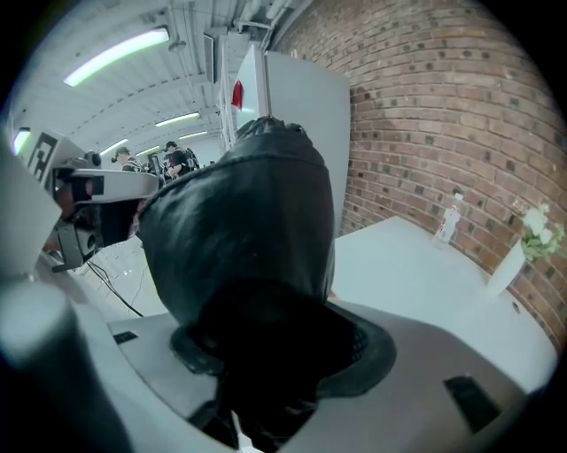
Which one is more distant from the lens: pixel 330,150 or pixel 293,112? Pixel 330,150.
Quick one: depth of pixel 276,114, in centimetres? 45cm.
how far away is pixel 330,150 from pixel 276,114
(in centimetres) 34cm.
